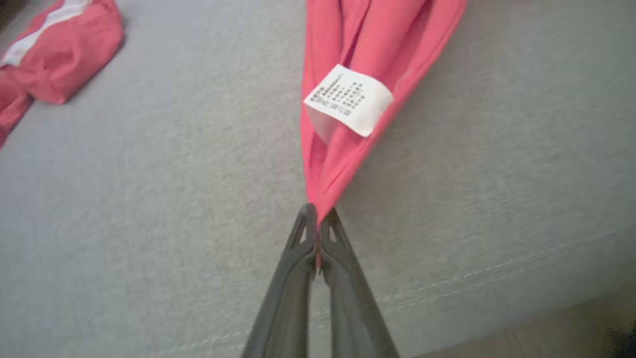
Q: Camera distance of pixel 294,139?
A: 15.9 centimetres
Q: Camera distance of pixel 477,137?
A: 14.8 centimetres
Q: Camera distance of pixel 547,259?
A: 12.8 centimetres
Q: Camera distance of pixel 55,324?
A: 13.8 centimetres
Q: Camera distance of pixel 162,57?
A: 21.9 centimetres
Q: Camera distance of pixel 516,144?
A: 14.4 centimetres
